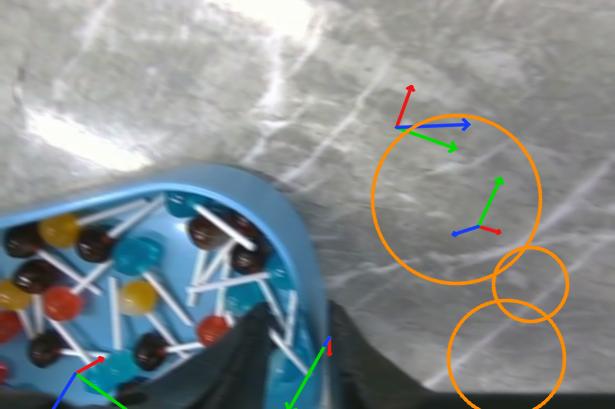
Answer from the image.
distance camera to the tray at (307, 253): 0.168 meters
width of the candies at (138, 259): 0.018 meters
